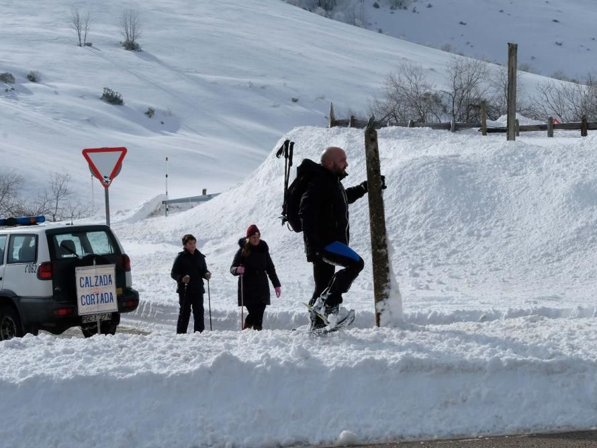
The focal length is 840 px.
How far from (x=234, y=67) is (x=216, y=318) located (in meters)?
65.2

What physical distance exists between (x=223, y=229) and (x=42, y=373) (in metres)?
16.8

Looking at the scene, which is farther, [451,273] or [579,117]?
[579,117]

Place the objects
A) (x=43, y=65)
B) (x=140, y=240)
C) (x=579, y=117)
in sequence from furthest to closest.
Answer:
(x=43, y=65) > (x=579, y=117) > (x=140, y=240)

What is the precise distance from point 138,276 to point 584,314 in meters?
9.51

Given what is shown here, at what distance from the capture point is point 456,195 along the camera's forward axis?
18.4m

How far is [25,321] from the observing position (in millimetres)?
9699

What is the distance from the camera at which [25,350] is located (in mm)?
6712

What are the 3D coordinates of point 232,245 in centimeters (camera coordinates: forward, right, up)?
(2060, -164, -53)

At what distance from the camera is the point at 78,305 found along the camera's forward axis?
376 inches

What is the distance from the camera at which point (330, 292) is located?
693 centimetres

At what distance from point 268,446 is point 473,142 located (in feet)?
56.4

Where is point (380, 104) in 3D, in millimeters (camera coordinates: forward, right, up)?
(52626, 5154, 7519)

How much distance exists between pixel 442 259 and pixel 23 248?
863cm

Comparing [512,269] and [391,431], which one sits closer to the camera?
[391,431]

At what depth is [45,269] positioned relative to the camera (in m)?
9.63

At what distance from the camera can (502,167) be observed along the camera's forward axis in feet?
62.9

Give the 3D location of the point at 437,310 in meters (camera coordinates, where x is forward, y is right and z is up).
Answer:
(11.17, 1.86, -1.16)

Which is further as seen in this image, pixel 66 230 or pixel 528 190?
pixel 528 190

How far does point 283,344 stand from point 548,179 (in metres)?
12.7

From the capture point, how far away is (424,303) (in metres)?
12.4

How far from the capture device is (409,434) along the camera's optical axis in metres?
5.52

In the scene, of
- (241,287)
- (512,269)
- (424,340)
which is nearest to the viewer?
(424,340)
